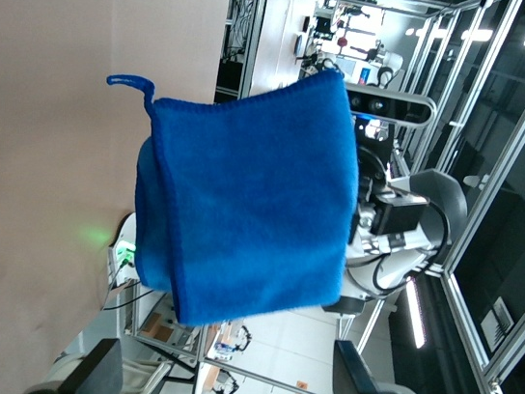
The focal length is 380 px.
Shift needed to aim at the towel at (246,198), excluding any forward motion?
Right by 0.007 meters, up by 0.071 meters

How far should the end effector advance along its axis to be level with the towel?
0.078 meters

